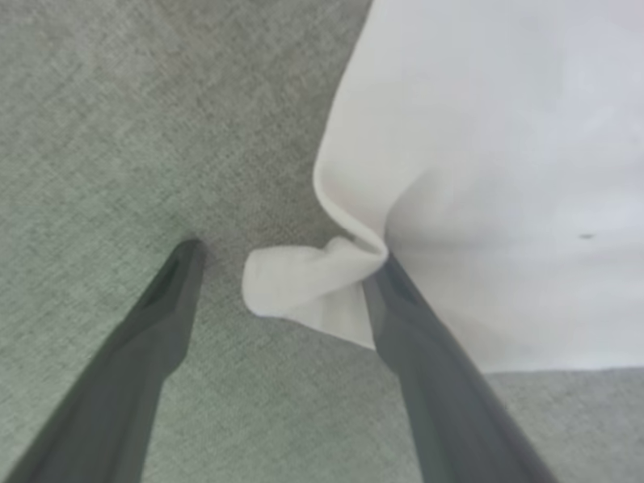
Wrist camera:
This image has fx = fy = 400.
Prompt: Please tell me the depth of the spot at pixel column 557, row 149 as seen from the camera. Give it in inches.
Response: Approximately 3.5 inches

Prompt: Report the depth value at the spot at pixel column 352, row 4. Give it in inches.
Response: Approximately 2.8 inches

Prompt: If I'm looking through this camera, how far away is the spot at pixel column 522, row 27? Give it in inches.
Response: Approximately 3.1 inches

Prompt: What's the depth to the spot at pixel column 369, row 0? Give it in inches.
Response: Approximately 2.8 inches

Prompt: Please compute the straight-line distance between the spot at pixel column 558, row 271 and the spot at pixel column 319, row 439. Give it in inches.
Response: Approximately 3.1 inches

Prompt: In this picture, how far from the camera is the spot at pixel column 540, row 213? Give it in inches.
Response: Approximately 3.7 inches

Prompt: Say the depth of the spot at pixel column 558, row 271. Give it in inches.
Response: Approximately 4.0 inches

